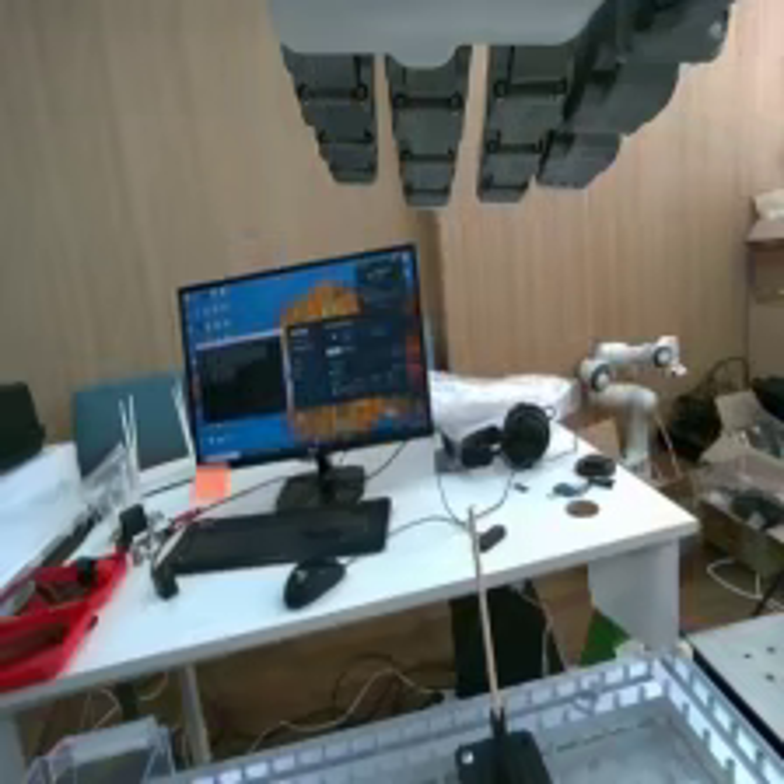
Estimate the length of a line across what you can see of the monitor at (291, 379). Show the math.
True size ~ 52.7 cm
Edges: (191, 390), (424, 366)
Size in the image = sqrt((424 - 191)**2 + (390 - 366)**2) = 234 px
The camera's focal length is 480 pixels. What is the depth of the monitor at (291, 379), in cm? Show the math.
Depth = focal length * true size / size in the image = 480 * 52.7 / 234 = 108.1 cm
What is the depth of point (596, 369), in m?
2.526
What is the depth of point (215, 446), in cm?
108.3
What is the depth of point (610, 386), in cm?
259.3
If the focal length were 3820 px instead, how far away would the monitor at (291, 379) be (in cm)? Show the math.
Depth = focal length * true size / size in the image = 3820 * 52.7 / 234 = 860.3 cm
